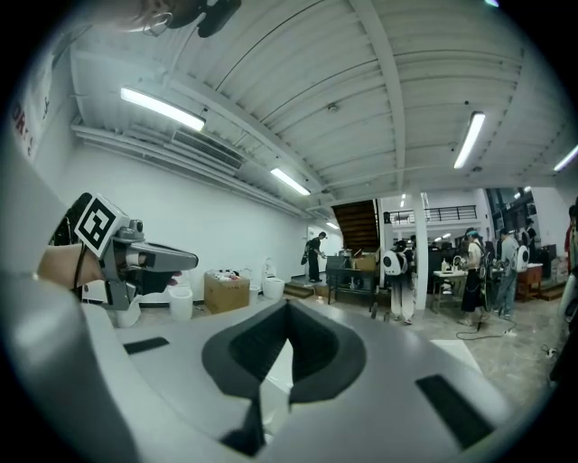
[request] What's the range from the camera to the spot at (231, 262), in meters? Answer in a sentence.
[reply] It's roughly 3.06m from the lens.
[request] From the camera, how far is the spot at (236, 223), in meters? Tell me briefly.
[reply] 3.24m, roughly.
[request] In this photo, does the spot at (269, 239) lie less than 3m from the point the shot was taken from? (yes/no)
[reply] no
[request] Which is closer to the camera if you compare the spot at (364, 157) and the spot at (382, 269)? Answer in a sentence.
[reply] The spot at (364, 157) is closest.
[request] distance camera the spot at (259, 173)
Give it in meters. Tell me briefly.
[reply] Maybe 3.02m.
